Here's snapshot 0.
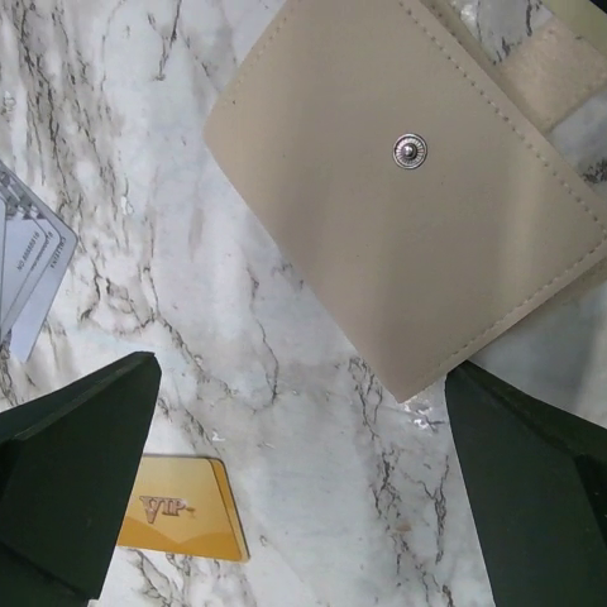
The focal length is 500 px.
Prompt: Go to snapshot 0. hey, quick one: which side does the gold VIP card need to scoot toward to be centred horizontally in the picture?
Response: right

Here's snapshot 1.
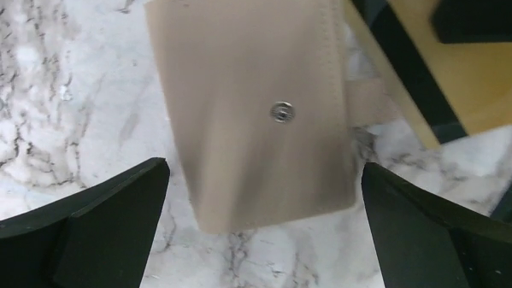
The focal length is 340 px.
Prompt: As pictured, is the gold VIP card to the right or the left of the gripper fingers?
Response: right

